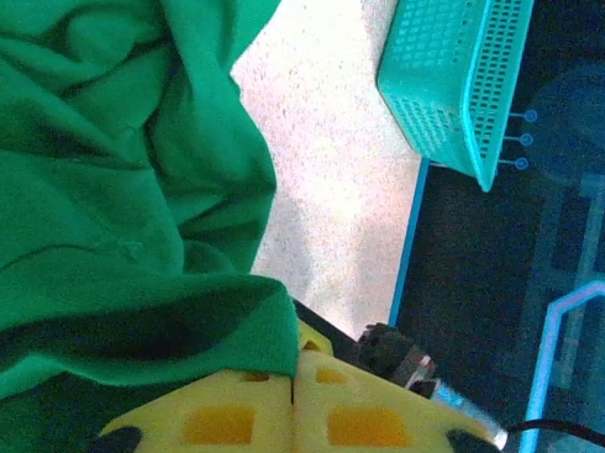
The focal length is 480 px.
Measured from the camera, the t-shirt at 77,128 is 175 mm away.
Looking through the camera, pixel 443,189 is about 770 mm away.
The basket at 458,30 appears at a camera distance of 456 mm.
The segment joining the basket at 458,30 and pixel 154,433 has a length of 480 mm.
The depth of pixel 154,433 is 63 mm.
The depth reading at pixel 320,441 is 62 mm.
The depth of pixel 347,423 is 72 mm.
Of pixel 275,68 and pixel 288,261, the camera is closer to pixel 275,68.
